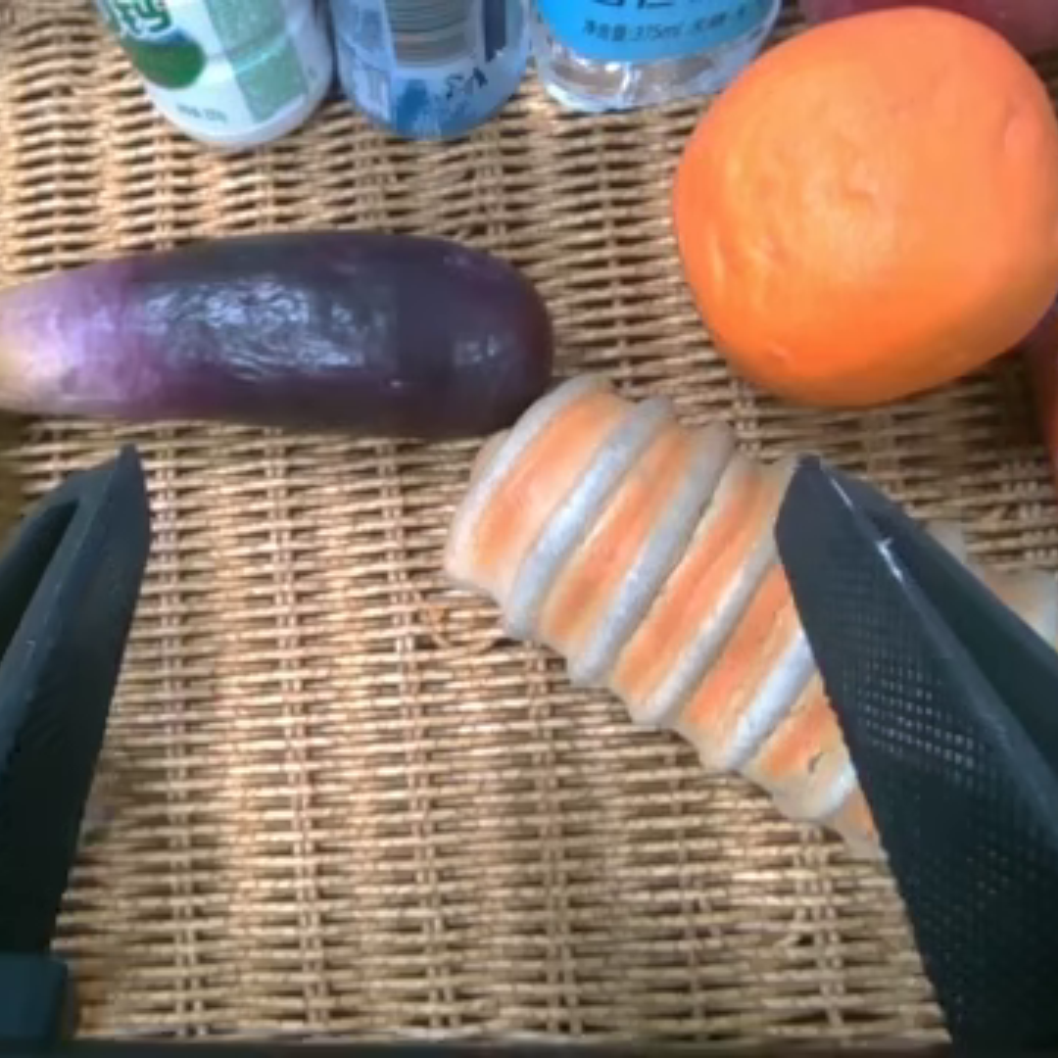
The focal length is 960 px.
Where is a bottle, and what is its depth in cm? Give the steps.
Location: (433, 54)
Edges: (339, 69), (524, 69)
Size in the image = 524 - 339 = 185 px
Actual size ≈ 4.6 cm
Distance = focal length * actual size / size in the image = 960 * 4.6 / 185 = 23.9 cm
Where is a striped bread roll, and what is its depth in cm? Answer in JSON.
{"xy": [615, 515], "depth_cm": 18.5}
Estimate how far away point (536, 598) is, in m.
0.19
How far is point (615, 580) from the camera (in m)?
0.18
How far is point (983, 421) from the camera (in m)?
0.22
